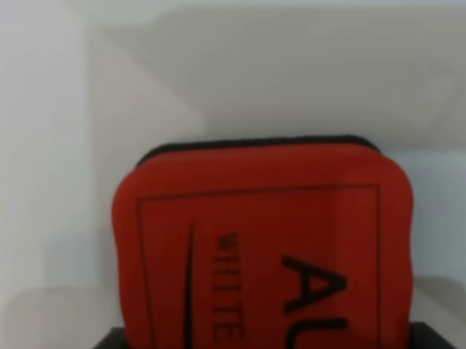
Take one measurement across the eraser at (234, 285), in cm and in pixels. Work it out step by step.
True size ~ 5.0 cm
Endpoints: (120, 285), (411, 285)
Size in pixels = 411 - 120 = 291 px
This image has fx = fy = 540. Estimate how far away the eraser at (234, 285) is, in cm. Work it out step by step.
Depth = focal length * true size / size in pixels = 540 * 5.0 / 291 = 9.3 cm
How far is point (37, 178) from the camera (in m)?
0.12
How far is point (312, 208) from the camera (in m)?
0.09
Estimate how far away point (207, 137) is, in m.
0.12
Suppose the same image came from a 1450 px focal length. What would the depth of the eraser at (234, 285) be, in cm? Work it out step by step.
Depth = focal length * true size / size in pixels = 1450 * 5.0 / 291 = 24.9 cm
